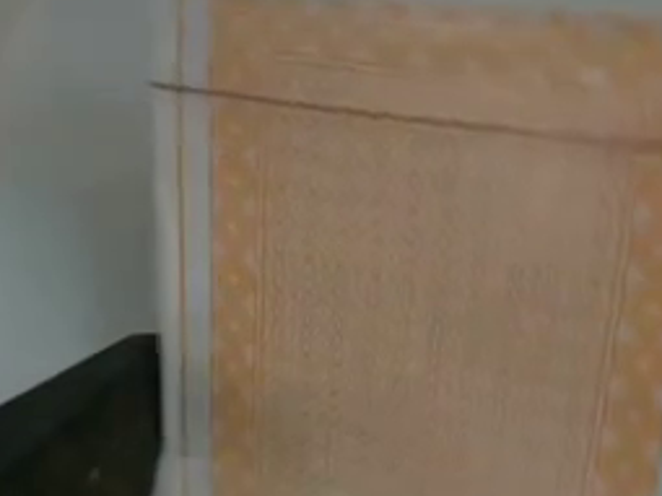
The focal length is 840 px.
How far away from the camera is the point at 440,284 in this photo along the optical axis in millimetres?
85

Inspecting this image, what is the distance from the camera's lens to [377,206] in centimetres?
8.5

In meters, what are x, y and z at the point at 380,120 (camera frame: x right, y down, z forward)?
(0.005, -0.013, 0.083)

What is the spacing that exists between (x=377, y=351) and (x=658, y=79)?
0.04 m

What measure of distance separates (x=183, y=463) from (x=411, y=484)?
29 mm

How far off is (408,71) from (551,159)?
16 millimetres

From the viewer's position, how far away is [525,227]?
81 millimetres

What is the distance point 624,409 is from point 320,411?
1.27 inches

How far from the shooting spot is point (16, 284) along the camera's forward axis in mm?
125

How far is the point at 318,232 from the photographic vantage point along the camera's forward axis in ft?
0.29

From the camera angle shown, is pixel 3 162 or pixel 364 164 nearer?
pixel 364 164

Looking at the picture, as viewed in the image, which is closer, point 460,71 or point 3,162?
point 460,71

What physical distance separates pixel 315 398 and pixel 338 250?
0.057 feet

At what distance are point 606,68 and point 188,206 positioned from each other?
0.151 ft

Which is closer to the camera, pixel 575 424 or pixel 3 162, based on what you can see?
pixel 575 424

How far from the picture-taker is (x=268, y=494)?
0.10 m

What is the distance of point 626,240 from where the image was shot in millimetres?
78

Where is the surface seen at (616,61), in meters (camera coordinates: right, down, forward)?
(0.026, -0.017, 0.074)

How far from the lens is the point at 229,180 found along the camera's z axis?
3.56 inches

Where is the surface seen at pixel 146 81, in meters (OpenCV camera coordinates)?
(-0.026, -0.023, 0.120)

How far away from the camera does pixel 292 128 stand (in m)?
0.09
